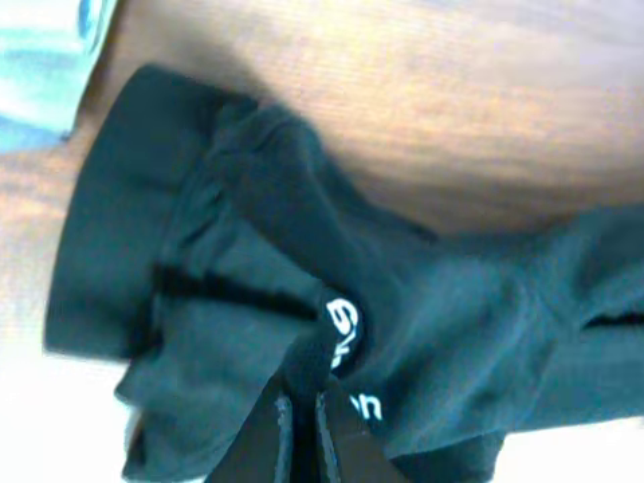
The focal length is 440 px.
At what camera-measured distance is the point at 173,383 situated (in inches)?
9.31

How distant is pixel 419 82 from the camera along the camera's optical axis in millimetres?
371

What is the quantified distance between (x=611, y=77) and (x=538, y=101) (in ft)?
0.367

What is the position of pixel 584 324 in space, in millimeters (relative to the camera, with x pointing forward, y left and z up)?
(360, -213, -67)

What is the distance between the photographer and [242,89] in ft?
1.026

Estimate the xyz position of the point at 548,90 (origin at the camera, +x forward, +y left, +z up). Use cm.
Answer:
(42.5, -21.7, 14.5)

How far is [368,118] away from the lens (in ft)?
1.141

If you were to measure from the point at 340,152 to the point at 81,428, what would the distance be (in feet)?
0.825

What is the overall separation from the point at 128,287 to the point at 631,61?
1.792 ft

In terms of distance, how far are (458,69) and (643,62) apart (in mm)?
252

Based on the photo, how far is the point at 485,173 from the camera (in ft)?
1.256

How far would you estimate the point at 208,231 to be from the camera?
0.283 m

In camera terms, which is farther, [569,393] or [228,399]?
[569,393]

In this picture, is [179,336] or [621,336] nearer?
[179,336]

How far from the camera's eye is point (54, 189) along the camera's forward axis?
259mm

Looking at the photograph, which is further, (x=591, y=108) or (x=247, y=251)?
(x=591, y=108)

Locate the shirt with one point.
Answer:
(275, 255)

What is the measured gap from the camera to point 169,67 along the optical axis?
0.295m
